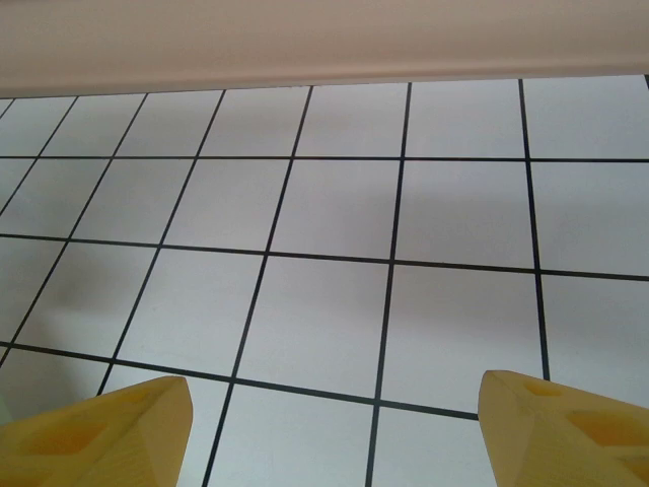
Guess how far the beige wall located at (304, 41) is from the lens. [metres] 0.409 metres
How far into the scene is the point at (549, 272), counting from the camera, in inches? 10.7 inches
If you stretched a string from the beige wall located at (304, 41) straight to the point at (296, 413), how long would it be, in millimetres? 353 millimetres
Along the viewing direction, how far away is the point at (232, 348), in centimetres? 28.8 centimetres
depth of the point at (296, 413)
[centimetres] 25.8 centimetres
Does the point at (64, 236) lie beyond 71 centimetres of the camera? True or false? false
